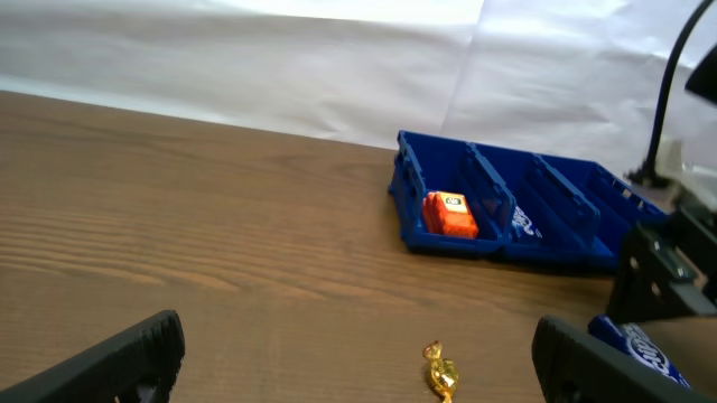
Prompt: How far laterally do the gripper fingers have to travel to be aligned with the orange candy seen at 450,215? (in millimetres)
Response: From here, 90 millimetres to the right.

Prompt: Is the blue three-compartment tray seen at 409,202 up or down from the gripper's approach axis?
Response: Go down.

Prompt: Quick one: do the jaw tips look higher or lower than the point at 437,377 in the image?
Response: The jaw tips are higher in the image.

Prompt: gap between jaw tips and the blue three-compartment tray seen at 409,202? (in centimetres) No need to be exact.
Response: Distance is 32 centimetres.

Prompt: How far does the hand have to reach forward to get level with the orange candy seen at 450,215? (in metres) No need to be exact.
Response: 0.28 metres in the pointing direction.

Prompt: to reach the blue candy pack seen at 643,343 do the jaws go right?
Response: yes

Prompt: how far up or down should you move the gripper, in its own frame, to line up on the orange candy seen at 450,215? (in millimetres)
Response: In the tool frame, the vertical correction needed to align with the orange candy seen at 450,215 is 114 millimetres down.

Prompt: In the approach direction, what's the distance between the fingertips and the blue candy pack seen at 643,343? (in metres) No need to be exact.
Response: Close to 0.17 metres.

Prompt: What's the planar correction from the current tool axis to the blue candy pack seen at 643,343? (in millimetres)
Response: Move the gripper 241 millimetres to the right and 172 millimetres down.

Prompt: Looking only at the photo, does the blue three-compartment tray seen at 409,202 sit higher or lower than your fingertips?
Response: The blue three-compartment tray seen at 409,202 is higher in the photo.

